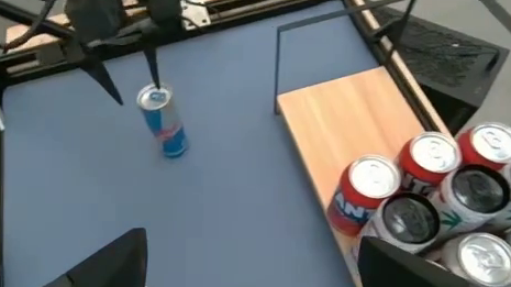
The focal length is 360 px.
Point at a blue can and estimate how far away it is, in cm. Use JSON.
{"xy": [156, 103], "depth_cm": 51.9}
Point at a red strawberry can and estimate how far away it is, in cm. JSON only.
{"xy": [490, 142], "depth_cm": 38.2}
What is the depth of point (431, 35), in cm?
107.3
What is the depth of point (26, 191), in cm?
65.2
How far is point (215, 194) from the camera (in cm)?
61.7
